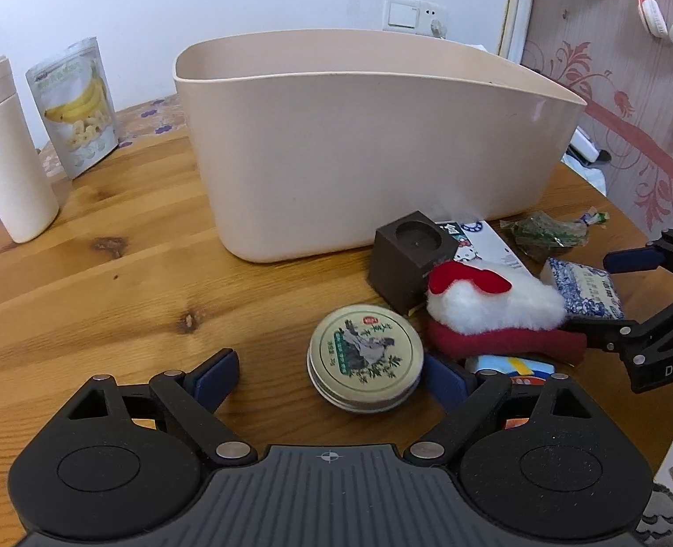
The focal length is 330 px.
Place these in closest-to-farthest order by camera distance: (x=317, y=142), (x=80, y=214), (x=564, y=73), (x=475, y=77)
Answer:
(x=317, y=142), (x=80, y=214), (x=475, y=77), (x=564, y=73)

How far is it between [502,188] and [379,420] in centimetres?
17.0

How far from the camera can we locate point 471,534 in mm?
36

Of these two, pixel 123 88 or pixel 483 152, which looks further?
pixel 123 88

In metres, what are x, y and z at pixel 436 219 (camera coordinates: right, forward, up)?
(0.065, 0.205, 0.035)

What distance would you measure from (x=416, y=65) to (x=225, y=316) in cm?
31.8

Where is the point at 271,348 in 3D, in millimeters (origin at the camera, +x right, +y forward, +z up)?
(-33, 164, -38)

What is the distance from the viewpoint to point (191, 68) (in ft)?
0.66

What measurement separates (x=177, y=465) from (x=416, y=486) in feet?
0.15

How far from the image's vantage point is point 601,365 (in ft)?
0.52

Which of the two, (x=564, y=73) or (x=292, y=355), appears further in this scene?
(x=564, y=73)

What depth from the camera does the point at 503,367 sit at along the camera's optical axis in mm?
136

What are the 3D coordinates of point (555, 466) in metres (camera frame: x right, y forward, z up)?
(0.044, 0.047, -0.039)

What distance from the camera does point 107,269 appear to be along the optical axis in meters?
0.19

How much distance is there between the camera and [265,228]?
170mm

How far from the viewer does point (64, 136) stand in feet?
0.80

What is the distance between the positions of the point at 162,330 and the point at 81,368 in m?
0.06

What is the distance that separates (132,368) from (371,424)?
0.419ft

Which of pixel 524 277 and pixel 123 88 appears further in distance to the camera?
pixel 123 88

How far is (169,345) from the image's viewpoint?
15.9 cm

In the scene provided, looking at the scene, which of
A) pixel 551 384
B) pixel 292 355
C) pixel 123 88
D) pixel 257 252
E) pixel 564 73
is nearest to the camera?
pixel 551 384

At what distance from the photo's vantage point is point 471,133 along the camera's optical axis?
0.505ft

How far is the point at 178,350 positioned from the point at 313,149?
123mm
